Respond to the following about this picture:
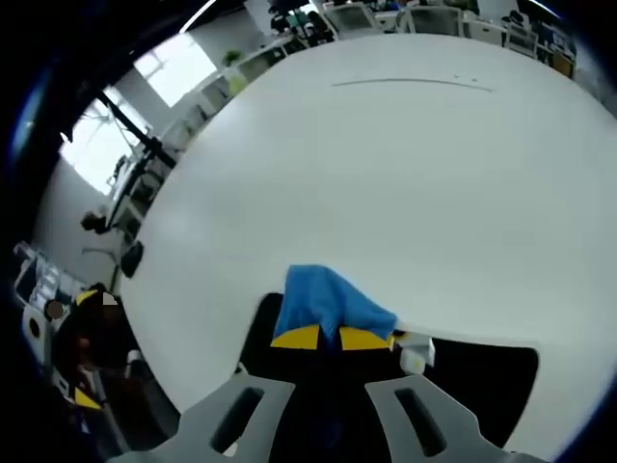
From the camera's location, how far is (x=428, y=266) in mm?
130

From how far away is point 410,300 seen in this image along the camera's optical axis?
126mm

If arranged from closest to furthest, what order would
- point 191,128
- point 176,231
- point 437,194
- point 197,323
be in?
point 437,194 → point 197,323 → point 176,231 → point 191,128

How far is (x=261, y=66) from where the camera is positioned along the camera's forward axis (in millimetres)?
2839

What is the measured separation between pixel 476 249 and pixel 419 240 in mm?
48

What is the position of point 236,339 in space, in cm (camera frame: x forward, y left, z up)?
(15.9, 7.5, -9.5)

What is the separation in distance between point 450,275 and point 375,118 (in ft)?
0.687

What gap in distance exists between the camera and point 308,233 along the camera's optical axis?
181 millimetres

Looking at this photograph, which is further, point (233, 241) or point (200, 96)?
point (200, 96)

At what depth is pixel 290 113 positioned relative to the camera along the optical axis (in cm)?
31.6

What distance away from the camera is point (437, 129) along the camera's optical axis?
0.182 meters

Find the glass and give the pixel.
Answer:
[483, 386]

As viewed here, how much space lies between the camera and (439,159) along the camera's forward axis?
16.4cm

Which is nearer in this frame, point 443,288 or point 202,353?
point 443,288

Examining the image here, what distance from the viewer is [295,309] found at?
0.120 meters

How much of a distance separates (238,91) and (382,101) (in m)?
4.048

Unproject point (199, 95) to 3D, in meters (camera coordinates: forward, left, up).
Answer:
(3.079, 2.588, 3.037)

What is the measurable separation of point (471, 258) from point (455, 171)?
0.085 metres

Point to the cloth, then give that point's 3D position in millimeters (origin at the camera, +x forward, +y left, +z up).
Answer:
[328,301], at (113, -6, -38)
